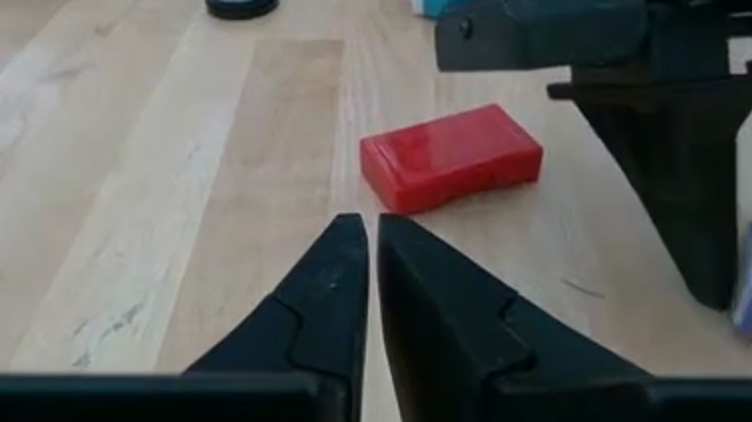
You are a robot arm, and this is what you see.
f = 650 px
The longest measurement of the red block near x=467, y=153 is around 65 mm.
